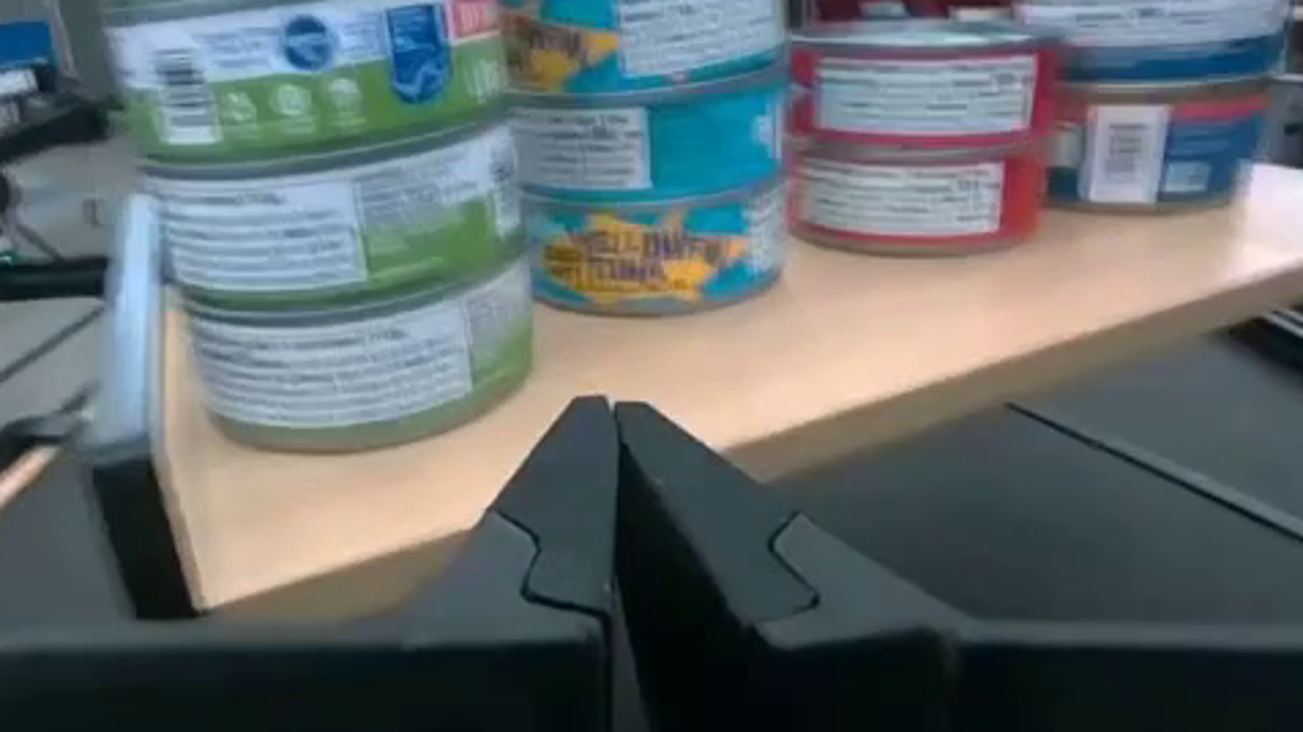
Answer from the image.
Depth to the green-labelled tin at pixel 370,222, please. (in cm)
Close to 18.2 cm.
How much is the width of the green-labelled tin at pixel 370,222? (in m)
About 0.031 m across.
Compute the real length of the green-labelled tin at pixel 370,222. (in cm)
8.0 cm.
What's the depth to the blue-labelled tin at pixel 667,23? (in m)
0.219 m.
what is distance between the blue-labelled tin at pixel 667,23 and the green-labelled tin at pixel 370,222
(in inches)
It comes to 3.6 in.
